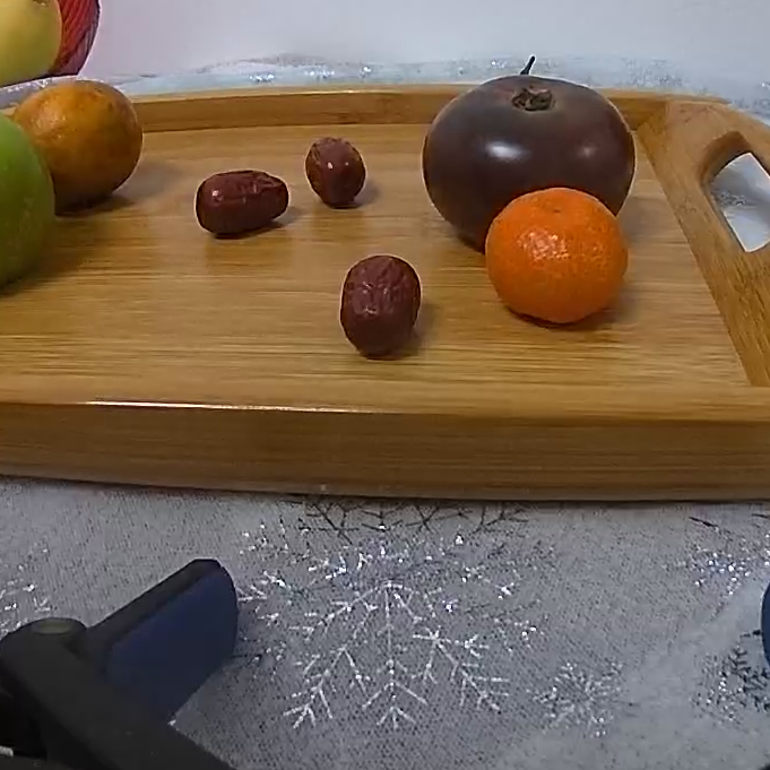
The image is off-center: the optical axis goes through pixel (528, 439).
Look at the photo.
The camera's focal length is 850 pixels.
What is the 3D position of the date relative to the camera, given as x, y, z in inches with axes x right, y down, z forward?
[-1.2, -0.7, 7.9]
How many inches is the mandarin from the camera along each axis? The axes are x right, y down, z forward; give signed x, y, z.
[0.5, -1.2, 8.2]
